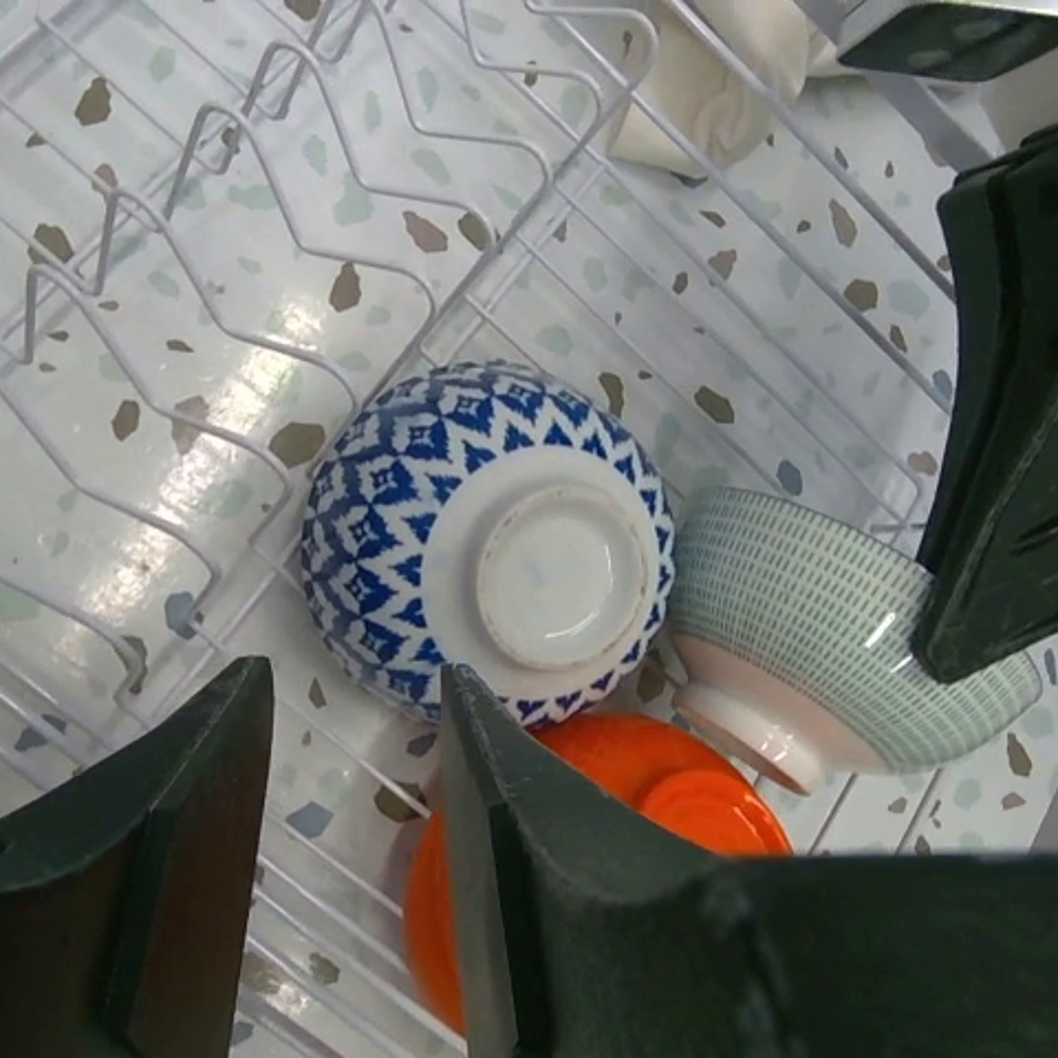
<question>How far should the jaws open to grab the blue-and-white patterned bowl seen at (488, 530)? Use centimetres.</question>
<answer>~10.6 cm</answer>
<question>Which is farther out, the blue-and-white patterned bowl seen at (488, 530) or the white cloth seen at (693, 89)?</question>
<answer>The white cloth</answer>
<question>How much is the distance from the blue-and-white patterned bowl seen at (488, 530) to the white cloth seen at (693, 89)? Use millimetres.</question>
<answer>~227 mm</answer>
